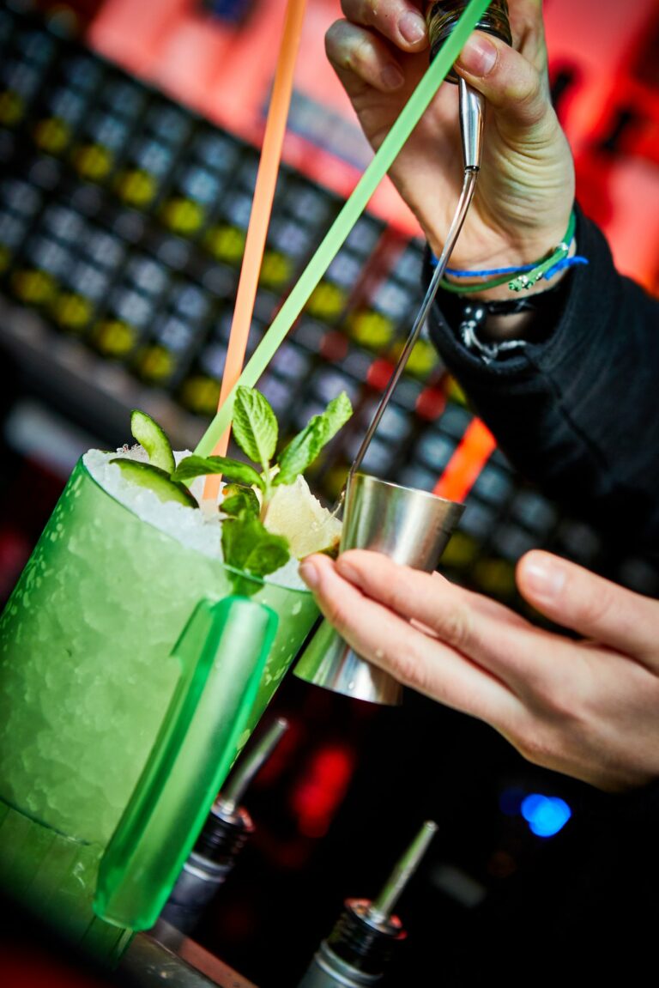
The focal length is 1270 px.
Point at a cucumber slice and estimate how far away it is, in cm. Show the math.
Position in the image: (155, 481)
Edge pixels: (111, 459), (197, 505)
Span in pixels = sqrt((197 - 111)^2 + (505 - 459)^2) = 98 px
Real span ≈ 3.5 cm
Depth = focal length * real span / span in pixels = 1270 * 3.5 / 98 = 45.4 cm
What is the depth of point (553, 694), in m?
0.415
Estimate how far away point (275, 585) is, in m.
0.447
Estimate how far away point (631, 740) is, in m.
0.432
